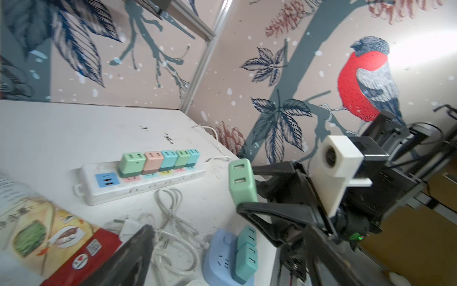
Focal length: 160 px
Would shifting the blue socket block at (170, 156) to the right, in the camera's view, reduce its clearance from the mint-green USB charger plug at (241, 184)?
yes
Coming at the blue socket block at (170, 156) from the same side as the mint-green USB charger plug: is that the left or right in the camera image?
right
